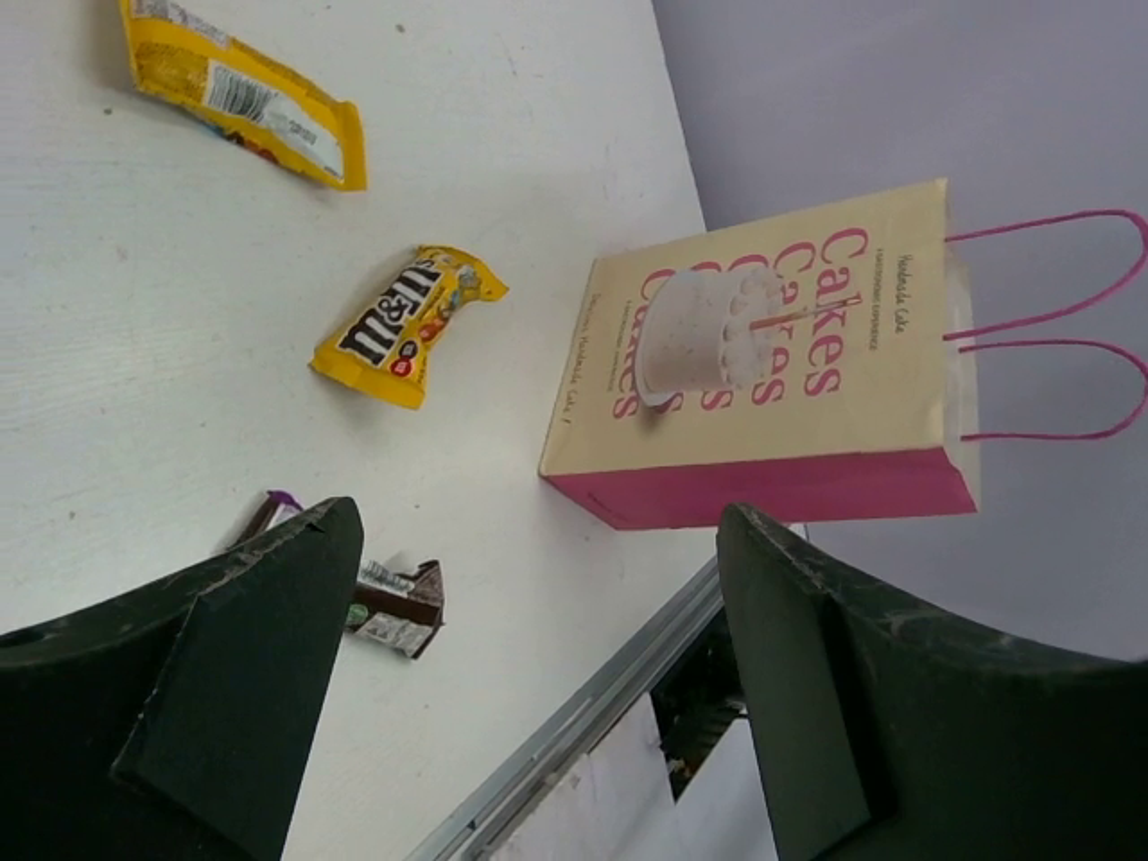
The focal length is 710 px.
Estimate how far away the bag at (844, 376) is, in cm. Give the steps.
Physical span ≈ 21.3 cm
Opposite edges: (835, 205), (853, 519)
Span in pixels = √((853 − 835)² + (519 − 205)²) = 315 px
Distance from the camera = focal length × physical span / span in pixels = 710 × 21.3 / 315 = 48.0 cm
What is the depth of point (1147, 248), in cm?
60.2
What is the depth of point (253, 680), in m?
0.102
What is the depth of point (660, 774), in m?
0.603
